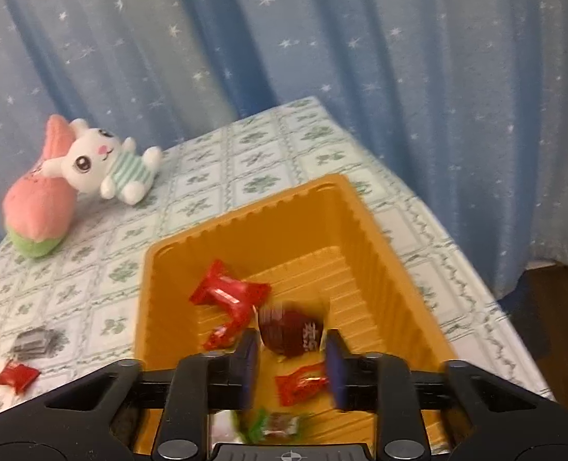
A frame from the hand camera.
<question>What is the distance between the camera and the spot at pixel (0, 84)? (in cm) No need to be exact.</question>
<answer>78cm</answer>
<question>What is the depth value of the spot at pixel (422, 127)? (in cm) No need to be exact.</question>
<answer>80cm</answer>
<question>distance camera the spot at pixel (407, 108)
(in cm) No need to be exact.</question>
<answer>79cm</answer>
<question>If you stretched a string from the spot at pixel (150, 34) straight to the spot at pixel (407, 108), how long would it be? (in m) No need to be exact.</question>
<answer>0.56m</answer>
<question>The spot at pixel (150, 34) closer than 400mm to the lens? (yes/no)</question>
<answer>No</answer>
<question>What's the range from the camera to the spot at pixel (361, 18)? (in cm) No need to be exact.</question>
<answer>69cm</answer>
